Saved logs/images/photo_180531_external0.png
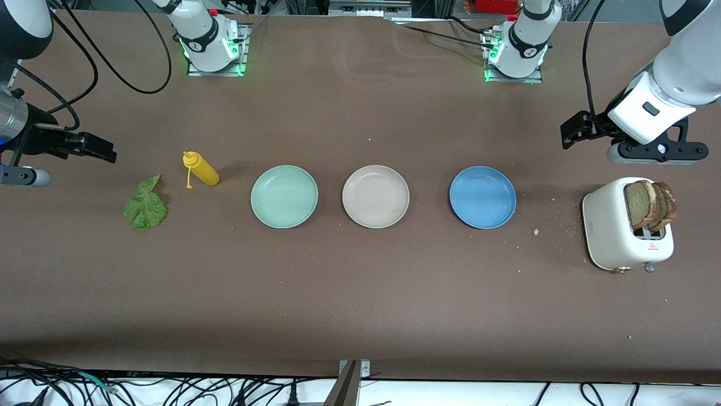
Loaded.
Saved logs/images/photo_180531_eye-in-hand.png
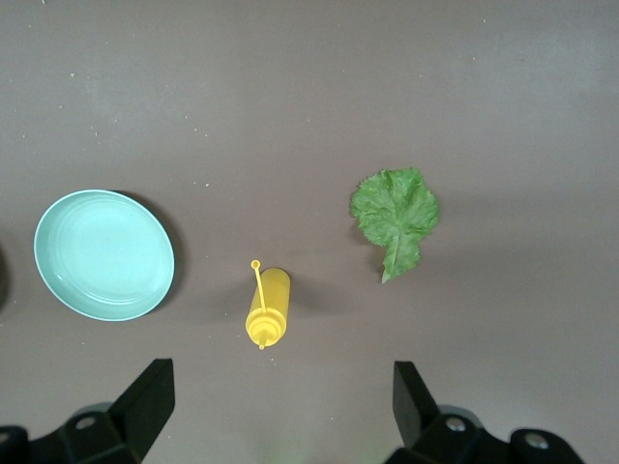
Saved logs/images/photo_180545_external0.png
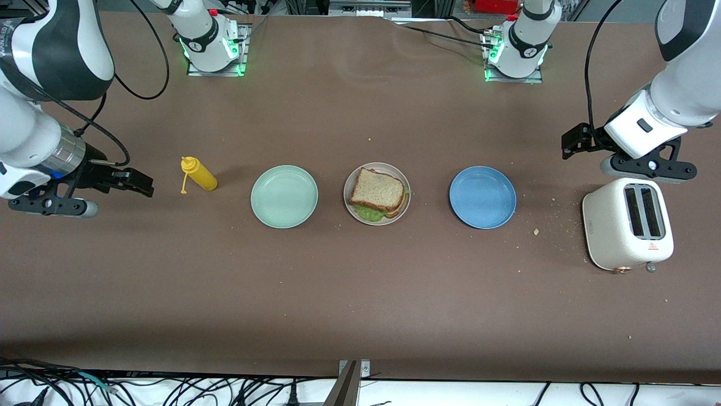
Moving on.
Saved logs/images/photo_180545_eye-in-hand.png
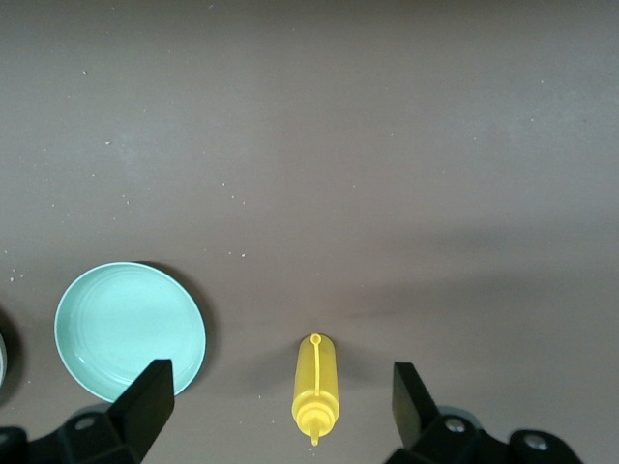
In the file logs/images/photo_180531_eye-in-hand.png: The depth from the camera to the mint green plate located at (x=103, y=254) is 55.3 centimetres.
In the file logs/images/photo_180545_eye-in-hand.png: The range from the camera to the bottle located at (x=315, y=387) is 38.4 centimetres.
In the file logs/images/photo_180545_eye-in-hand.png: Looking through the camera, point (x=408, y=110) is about 46.0 centimetres away.
